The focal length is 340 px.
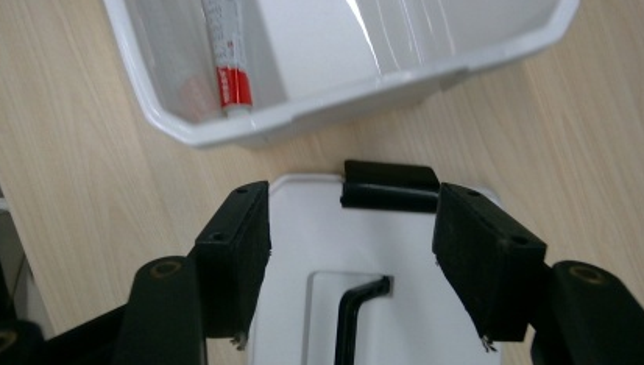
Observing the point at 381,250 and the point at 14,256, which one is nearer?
the point at 381,250

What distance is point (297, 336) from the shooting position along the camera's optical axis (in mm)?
258

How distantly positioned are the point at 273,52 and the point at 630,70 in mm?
290

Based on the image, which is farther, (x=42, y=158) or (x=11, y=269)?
(x=11, y=269)

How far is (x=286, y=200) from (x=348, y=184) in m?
0.053

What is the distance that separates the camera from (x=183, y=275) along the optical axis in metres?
0.063

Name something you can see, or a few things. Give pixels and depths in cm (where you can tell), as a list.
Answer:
- handle [356, 304]
- red band [236, 88]
- lid [301, 251]: 25.8 cm

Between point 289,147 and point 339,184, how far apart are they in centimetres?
4.7

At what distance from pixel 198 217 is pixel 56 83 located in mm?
142

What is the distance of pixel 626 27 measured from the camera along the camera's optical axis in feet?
0.909

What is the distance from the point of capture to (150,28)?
0.250 metres

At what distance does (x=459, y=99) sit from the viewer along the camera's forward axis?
0.267 metres

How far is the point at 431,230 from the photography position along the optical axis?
266 millimetres

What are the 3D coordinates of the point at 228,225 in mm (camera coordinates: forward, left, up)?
(76, 21, -10)

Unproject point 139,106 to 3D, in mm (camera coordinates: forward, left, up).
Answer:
(248, 135, 56)

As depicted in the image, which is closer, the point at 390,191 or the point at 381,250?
the point at 390,191

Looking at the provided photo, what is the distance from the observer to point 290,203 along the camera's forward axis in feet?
0.840

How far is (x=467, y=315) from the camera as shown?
0.268m
